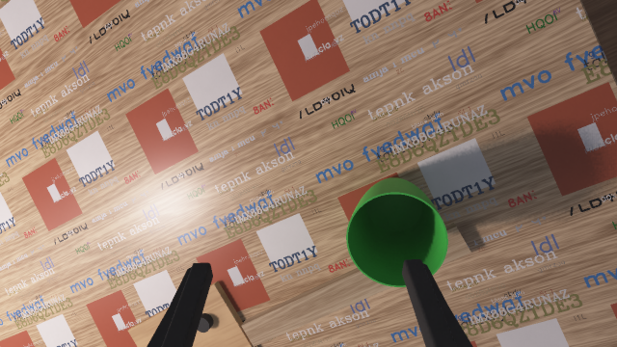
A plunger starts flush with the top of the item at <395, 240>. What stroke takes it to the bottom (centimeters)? 10
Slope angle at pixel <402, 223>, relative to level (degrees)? 0
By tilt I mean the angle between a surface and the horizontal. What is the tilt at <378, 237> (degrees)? 84
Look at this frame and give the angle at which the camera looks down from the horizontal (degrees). 74
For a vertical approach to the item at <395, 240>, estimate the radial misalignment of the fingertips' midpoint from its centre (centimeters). 4
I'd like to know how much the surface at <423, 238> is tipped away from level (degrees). 86
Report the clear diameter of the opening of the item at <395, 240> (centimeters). 6
